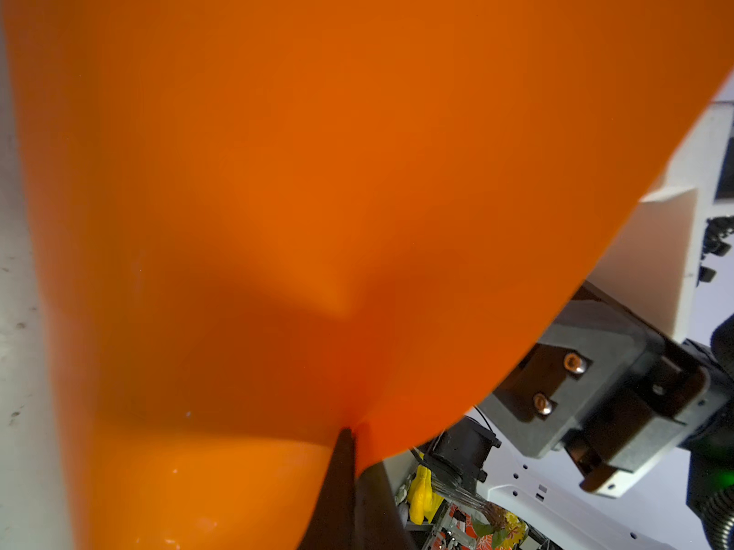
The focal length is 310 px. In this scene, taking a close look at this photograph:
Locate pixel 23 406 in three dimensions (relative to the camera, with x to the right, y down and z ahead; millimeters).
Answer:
(-131, 47, 114)

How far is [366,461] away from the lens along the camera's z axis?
0.08 m

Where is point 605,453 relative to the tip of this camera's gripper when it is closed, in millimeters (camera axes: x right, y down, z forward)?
(100, 18, 34)

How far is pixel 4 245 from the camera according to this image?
0.311ft

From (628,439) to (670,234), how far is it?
0.253ft

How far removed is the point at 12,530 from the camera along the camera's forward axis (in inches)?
4.98

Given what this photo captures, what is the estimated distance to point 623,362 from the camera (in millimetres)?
120

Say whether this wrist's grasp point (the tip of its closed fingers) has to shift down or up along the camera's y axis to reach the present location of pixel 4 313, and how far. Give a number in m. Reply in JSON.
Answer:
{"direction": "up", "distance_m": 0.038}

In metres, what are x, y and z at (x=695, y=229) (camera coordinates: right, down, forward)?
(0.123, -0.016, 0.119)

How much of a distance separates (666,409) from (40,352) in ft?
0.77

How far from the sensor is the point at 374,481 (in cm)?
7.2

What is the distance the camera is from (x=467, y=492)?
42.9 cm

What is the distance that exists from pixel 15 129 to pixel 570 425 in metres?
0.22

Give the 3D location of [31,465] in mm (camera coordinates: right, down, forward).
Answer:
(-137, 73, 124)

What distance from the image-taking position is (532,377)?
0.14 metres

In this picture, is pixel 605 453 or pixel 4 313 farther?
pixel 605 453

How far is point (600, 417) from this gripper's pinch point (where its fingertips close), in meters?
0.11

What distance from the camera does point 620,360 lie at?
0.12 metres

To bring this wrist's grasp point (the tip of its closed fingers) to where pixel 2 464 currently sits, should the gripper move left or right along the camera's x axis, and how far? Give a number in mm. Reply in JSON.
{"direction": "left", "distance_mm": 137}

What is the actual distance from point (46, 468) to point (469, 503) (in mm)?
462

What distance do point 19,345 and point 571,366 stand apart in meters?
0.21

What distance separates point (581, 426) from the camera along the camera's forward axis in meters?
0.14

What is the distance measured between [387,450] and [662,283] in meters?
0.13
